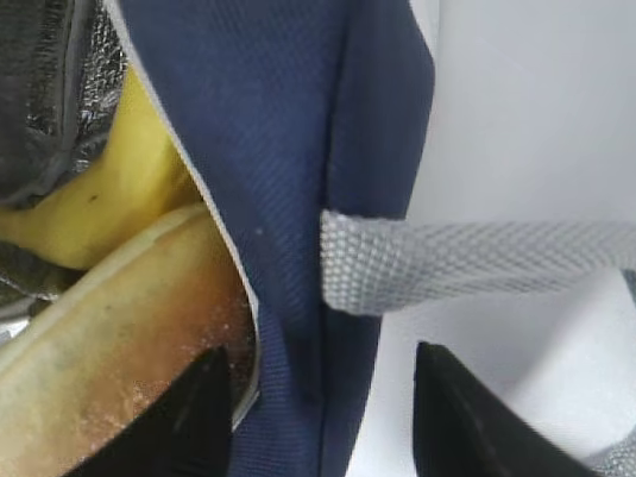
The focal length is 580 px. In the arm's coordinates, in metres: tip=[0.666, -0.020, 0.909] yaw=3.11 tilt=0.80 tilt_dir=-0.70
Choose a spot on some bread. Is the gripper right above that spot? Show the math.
Bread: at (68, 383)
Spot straight below the gripper: (525, 338)
Gap right in the picture ≈ -0.083 m
Gap up in the picture ≈ -0.007 m
Picture right, in the arm's axes = (cos(yaw), sin(yaw)) = (cos(3.11), sin(3.11)) = (-1.000, 0.032)
Picture up, in the arm's axes = (-sin(yaw), cos(yaw)) = (-0.032, -1.000)
Move = gap right · picture right + gap up · picture up = -0.083 · (-1.000, 0.032) + (-0.007) · (-0.032, -1.000) = (0.083, 0.004) m
Goal = tip + move = (0.666, -0.020) + (0.083, 0.004) = (0.749, -0.016) m
Distance to move = √(0.083² + 0.004²) = 0.083 m
Lined up (within 0.02 m)? 0.083 ≥ 0.02, so no
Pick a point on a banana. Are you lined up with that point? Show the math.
Banana: at (139, 181)
Spot straight below the gripper: (525, 338)
Gap right in the picture ≈ -0.097 m
Gap up in the picture ≈ 0.056 m
Picture right, in the arm's axes = (cos(yaw), sin(yaw)) = (cos(3.11), sin(3.11)) = (-1.000, 0.032)
Picture up, in the arm's axes = (-sin(yaw), cos(yaw)) = (-0.032, -1.000)
Move = gap right · picture right + gap up · picture up = -0.097 · (-1.000, 0.032) + 0.056 · (-0.032, -1.000) = (0.095, -0.059) m
Goal = tip + move = (0.666, -0.020) + (0.095, -0.059) = (0.761, -0.079) m
Distance to move = √(0.095² + (-0.059)²) = 0.112 m
Lined up (within 0.02 m)? 0.112 ≥ 0.02, so no
